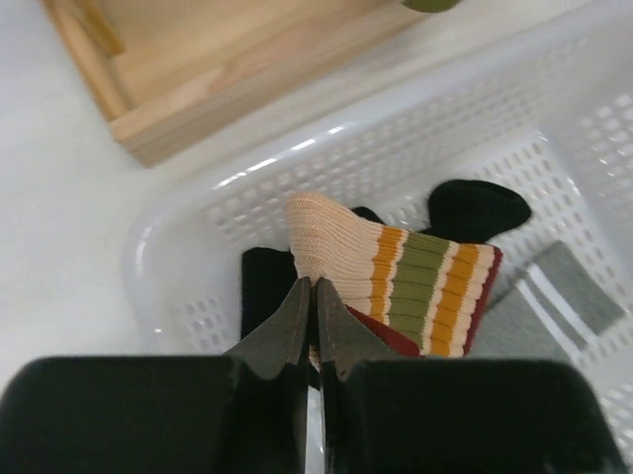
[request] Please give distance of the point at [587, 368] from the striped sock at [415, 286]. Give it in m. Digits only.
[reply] 0.167
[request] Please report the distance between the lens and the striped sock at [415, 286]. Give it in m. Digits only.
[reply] 0.223
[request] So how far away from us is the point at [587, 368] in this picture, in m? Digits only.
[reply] 0.278
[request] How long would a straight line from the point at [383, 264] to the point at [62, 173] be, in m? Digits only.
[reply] 0.258
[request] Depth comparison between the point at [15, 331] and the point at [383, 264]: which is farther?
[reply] point at [15, 331]
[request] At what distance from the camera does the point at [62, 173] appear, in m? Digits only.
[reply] 0.307
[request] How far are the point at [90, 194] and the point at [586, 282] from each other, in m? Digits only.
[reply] 0.380
